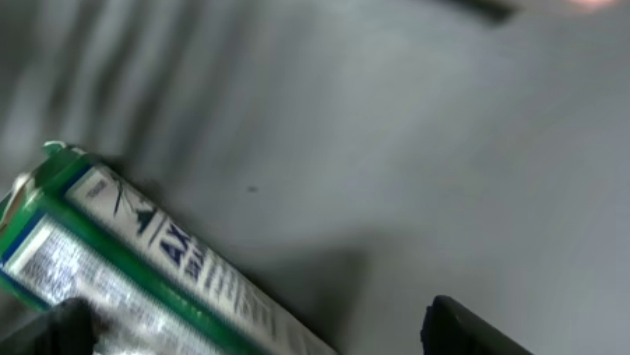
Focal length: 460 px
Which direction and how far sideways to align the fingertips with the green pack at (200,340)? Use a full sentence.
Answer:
The horizontal offset in the image from the tool tip to the green pack is 0.011 meters left.
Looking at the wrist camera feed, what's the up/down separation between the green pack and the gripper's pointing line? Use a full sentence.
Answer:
The TCP, moving up or down in the tool frame to center on the green pack, needs to go 0.004 meters down.
